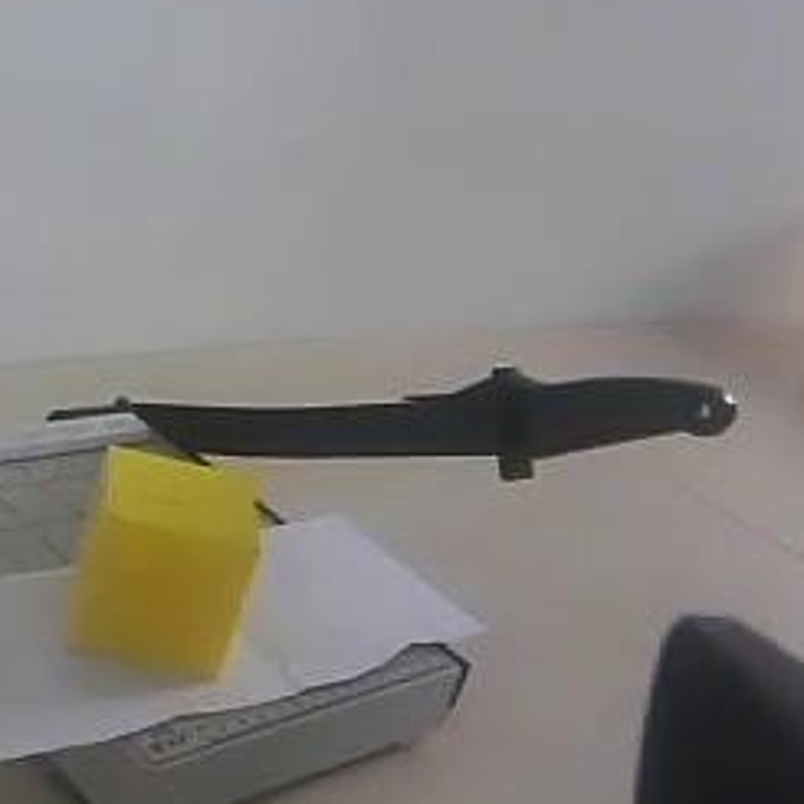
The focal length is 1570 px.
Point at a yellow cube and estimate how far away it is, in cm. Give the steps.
Location: (169, 556)
Edge pixels: (143, 663), (190, 465)
Apparent span = sqrt((190 - 143)**2 + (663 - 465)**2) = 204 px
Physical span ~ 8.0 cm
Distance from the camera = focal length * physical span / apparent span = 1570 * 8.0 / 204 = 61.6 cm
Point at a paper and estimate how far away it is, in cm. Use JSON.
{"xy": [336, 608], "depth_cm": 69.0}
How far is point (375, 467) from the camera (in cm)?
92.4
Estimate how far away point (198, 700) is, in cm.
60.1
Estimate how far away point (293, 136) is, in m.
0.966
